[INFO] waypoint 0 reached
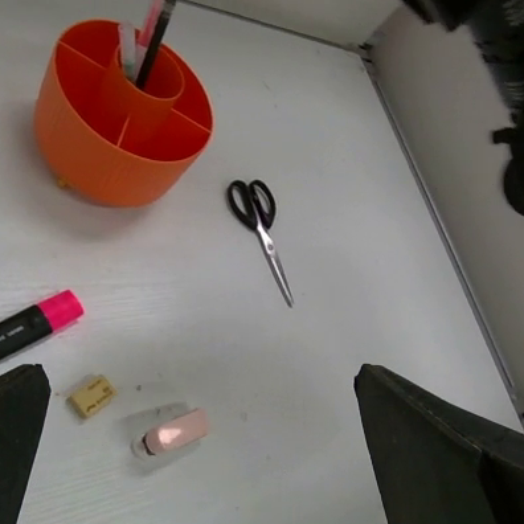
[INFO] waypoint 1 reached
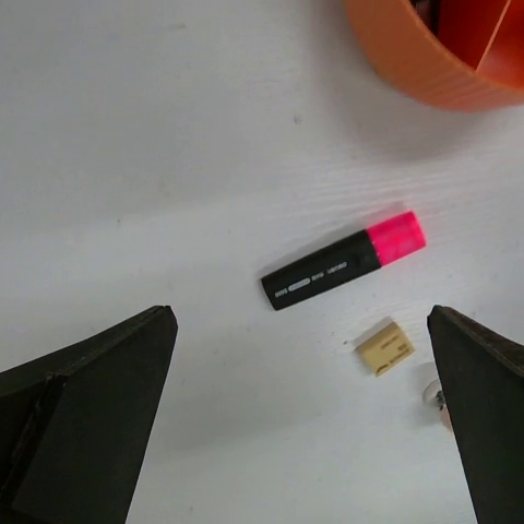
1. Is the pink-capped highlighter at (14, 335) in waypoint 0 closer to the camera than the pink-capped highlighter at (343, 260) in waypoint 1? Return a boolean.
false
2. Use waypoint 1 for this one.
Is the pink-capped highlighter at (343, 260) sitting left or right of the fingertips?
right
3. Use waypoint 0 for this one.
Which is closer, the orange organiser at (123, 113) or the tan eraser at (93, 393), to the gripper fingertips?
the tan eraser
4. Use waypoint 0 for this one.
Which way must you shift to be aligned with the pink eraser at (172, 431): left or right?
left
